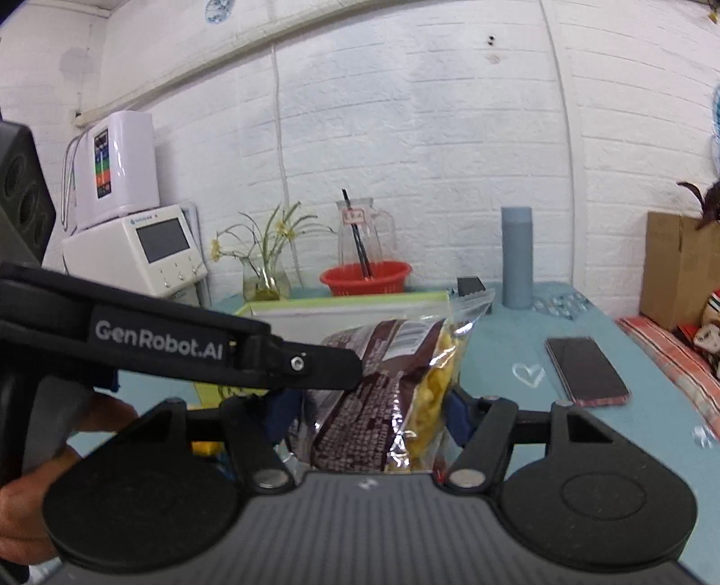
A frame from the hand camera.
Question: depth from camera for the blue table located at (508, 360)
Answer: The depth is 41.0 centimeters.

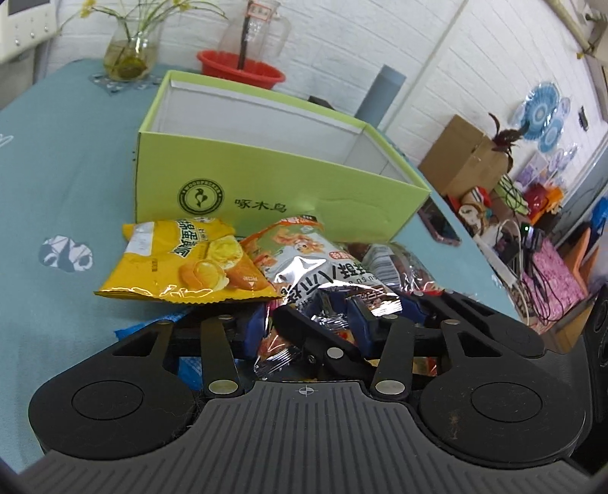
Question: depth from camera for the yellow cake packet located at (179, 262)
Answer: The depth is 14.1 centimeters.

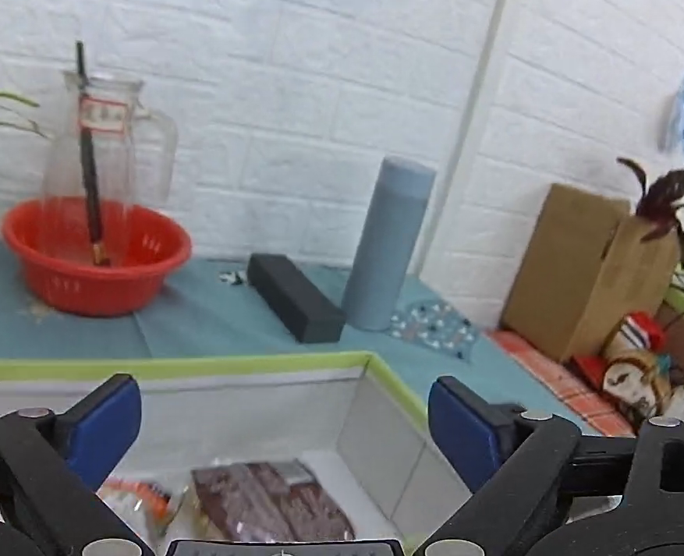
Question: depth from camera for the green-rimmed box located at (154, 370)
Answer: The depth is 32.4 centimeters.

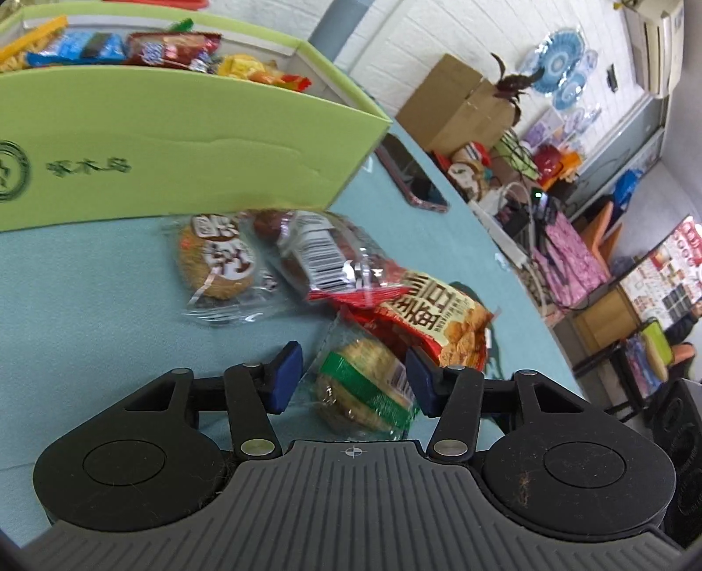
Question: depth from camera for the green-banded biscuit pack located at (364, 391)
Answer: The depth is 14.6 centimeters.

